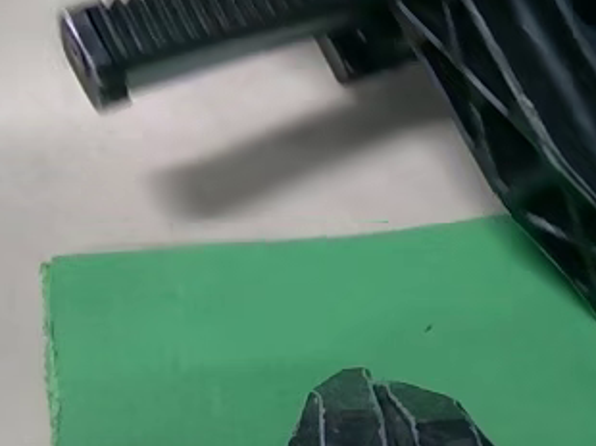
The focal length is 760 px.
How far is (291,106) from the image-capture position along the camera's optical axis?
5.78 inches

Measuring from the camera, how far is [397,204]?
0.13m

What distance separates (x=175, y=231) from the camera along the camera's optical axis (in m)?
0.13

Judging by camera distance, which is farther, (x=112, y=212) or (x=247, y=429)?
(x=112, y=212)

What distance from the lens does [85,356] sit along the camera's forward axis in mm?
109

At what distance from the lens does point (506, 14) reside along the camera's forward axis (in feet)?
0.38

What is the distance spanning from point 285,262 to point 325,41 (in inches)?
1.83

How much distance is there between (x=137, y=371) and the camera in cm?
10.8

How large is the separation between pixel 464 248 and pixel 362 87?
0.04 m

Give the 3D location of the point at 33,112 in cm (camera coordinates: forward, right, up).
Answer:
(14.3, -4.8, 2.0)

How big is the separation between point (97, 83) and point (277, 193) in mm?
35

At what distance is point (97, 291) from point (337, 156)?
5.0 centimetres

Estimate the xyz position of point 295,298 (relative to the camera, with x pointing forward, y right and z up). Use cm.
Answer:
(12.0, 0.0, -1.2)

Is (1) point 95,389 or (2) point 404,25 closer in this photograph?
(1) point 95,389

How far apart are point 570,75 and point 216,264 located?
62 millimetres

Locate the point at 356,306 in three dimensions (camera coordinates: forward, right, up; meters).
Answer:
(0.118, 0.009, -0.013)

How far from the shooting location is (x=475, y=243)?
12.8 cm

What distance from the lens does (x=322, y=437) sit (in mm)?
75

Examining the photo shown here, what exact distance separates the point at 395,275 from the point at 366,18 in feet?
0.15

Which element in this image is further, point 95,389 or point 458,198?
point 458,198

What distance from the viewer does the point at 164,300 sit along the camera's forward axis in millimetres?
118
